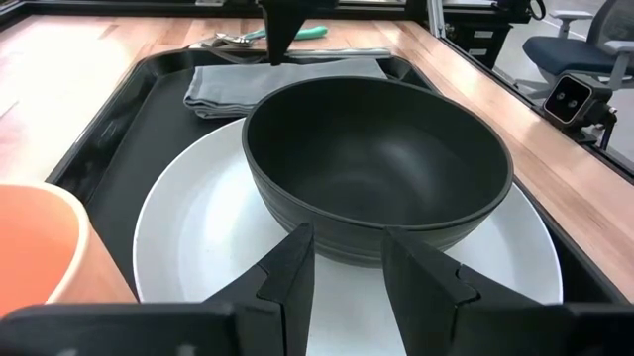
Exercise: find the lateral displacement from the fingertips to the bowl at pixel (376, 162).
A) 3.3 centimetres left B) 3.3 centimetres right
B
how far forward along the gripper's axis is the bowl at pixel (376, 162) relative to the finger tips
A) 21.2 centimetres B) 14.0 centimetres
B
